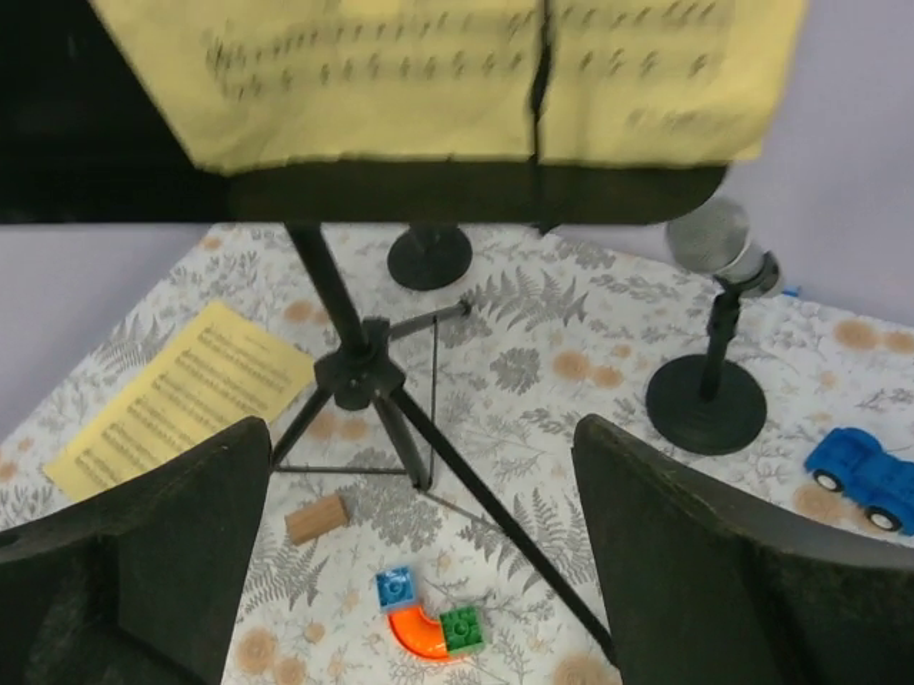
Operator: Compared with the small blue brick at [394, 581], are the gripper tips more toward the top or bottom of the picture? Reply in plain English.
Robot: The gripper tips are nearer the top of the picture than the small blue brick at [394, 581].
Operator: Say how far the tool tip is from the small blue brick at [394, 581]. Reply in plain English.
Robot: It's 438 millimetres.
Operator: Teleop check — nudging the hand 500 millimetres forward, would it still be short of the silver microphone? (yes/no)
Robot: No
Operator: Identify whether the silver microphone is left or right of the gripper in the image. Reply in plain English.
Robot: The answer is right.
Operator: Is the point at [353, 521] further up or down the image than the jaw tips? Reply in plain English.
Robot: The point at [353, 521] is further down in the image.
